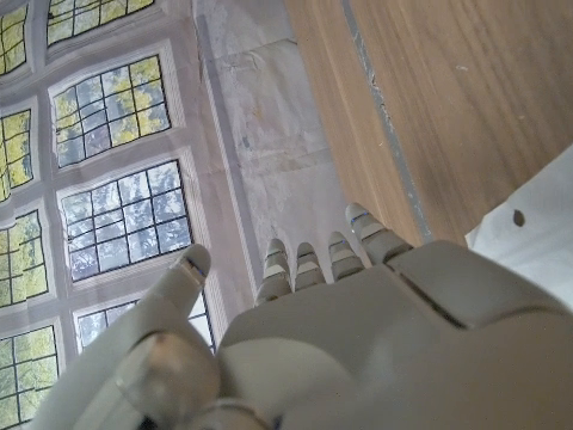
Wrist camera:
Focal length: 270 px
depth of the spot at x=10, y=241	23.5 inches.
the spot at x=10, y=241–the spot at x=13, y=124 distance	10.1 inches.
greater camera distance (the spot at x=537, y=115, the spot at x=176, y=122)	The spot at x=176, y=122.
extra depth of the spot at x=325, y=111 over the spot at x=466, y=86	13.3 inches.
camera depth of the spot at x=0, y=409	20.4 inches.
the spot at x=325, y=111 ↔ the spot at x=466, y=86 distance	14.0 inches.
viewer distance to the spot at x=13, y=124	23.6 inches.
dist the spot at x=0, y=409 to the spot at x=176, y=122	26.3 inches.
